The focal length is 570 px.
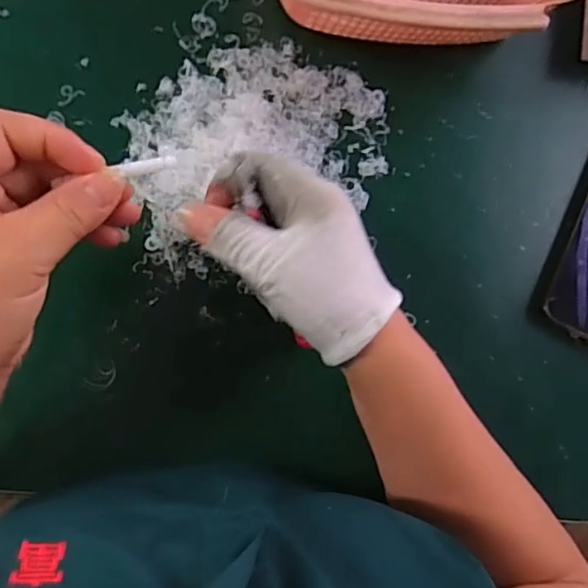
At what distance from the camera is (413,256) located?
0.40 meters

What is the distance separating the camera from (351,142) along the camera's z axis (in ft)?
1.31

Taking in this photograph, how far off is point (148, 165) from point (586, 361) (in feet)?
1.08

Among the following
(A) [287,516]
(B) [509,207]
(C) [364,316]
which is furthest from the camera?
(B) [509,207]

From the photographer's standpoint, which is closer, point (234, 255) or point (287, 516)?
point (287, 516)

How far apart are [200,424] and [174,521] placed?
0.13 m

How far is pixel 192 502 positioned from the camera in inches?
10.14

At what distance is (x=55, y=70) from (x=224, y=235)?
179 mm

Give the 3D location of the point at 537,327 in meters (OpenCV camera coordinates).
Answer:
(0.173, 0.027, 0.405)

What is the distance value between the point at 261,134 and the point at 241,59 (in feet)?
0.17

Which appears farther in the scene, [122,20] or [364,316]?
[122,20]

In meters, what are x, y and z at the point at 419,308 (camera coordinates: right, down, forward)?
(0.086, 0.013, 0.394)

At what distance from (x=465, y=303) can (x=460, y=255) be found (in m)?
0.03

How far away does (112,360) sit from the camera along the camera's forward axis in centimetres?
35.7

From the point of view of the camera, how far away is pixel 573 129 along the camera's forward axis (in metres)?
0.43

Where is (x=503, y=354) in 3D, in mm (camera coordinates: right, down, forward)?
(149, 45, 402)

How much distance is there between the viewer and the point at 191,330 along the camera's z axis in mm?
367

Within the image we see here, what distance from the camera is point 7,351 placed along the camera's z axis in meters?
0.25

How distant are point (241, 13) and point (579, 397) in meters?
0.35

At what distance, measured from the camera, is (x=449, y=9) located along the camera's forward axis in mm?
344

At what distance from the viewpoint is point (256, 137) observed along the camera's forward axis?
37.5 centimetres

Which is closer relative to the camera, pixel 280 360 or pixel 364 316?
pixel 364 316

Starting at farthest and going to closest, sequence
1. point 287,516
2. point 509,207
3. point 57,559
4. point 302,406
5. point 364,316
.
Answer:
point 509,207
point 302,406
point 364,316
point 287,516
point 57,559
